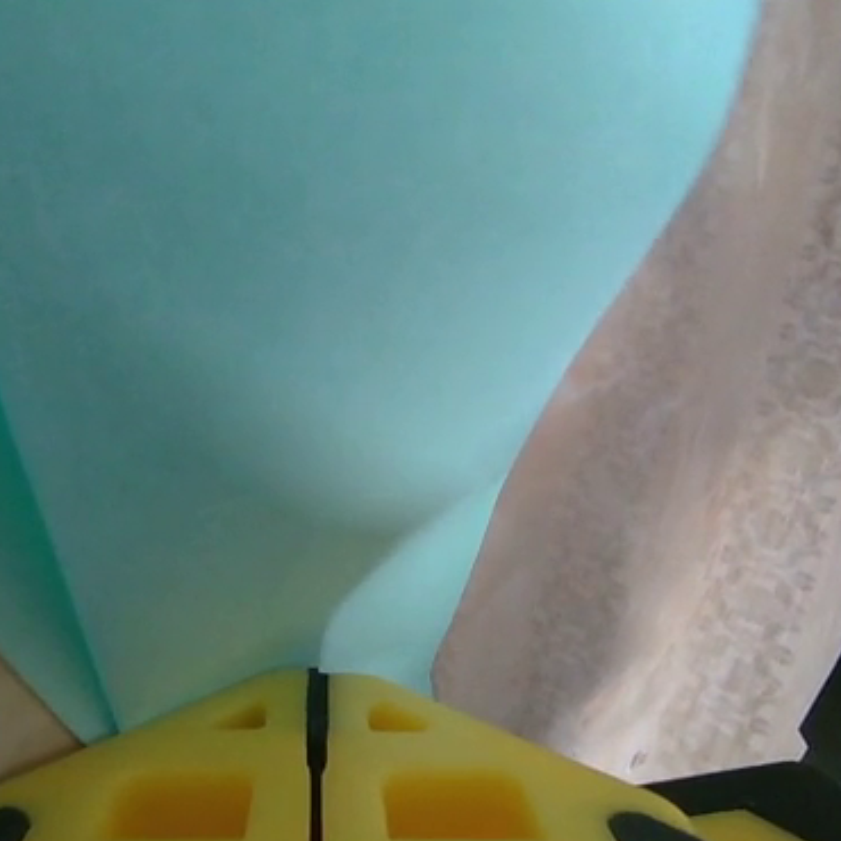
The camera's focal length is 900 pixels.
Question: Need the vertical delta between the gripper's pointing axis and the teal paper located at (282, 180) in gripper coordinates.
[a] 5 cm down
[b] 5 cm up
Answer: [b]

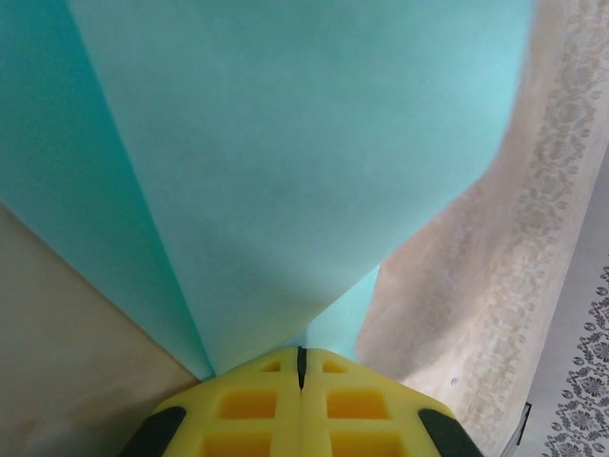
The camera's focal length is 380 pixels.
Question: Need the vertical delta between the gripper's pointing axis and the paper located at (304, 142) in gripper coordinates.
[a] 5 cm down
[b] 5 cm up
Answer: [b]

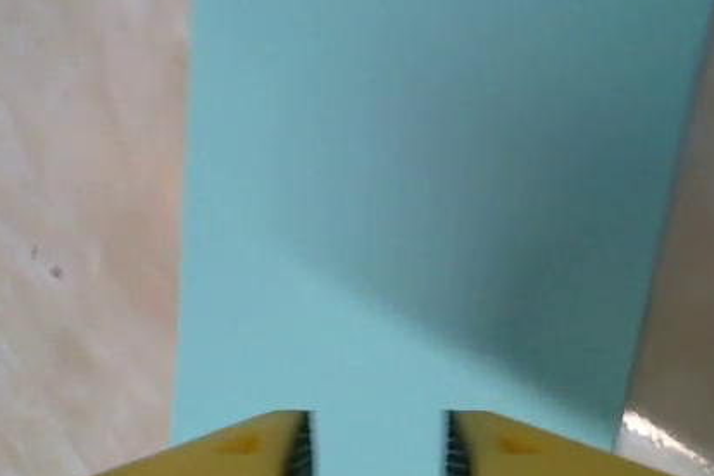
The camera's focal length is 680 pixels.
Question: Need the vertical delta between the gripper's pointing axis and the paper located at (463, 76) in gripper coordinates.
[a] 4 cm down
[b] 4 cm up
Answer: [b]

